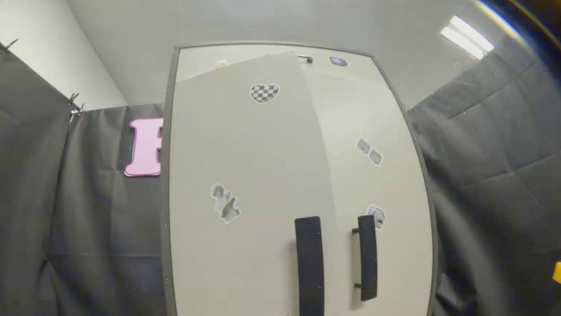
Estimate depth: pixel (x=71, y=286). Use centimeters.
42.9
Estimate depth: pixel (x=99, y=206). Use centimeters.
59.7
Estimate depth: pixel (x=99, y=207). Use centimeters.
59.5
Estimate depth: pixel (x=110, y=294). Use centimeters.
47.8
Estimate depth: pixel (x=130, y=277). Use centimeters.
52.7
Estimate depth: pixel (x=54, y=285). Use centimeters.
39.9
